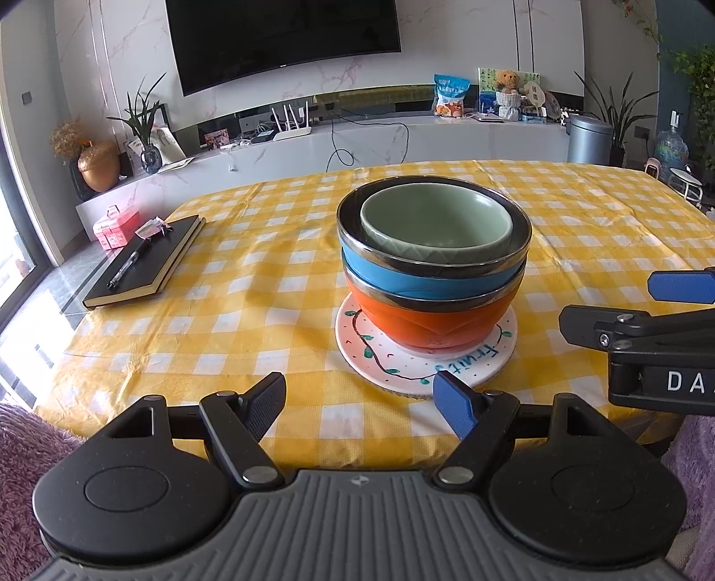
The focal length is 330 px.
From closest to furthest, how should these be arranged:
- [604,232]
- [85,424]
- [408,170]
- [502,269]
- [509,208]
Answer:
1. [502,269]
2. [509,208]
3. [85,424]
4. [604,232]
5. [408,170]

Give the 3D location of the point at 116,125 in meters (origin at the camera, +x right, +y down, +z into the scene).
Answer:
(-1.593, -1.138, 1.537)

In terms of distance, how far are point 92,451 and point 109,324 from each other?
1.293ft

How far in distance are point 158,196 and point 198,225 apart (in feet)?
5.038

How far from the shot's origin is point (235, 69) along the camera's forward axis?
54.60 inches

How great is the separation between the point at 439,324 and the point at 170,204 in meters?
1.972

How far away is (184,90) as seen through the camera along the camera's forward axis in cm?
141.6

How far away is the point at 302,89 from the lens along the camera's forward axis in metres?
1.554

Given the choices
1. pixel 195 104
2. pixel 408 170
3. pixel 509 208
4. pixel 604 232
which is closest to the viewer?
pixel 509 208

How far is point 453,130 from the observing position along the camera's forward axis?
1467 mm

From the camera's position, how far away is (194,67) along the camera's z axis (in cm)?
134.0

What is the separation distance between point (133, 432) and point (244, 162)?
1.756 meters

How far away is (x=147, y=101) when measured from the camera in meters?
1.471

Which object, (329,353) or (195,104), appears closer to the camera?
(329,353)

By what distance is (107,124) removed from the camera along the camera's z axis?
4.990 ft

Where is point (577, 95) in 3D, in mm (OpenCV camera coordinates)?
(1354, -1256, 1449)

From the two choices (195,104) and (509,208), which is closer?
(509,208)

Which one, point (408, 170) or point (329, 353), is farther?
point (408, 170)

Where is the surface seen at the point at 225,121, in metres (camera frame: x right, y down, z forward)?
(-0.793, -1.051, 1.667)

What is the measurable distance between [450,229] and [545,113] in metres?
1.861

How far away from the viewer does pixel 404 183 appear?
238 millimetres

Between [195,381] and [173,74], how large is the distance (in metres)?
2.025

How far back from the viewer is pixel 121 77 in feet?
4.396
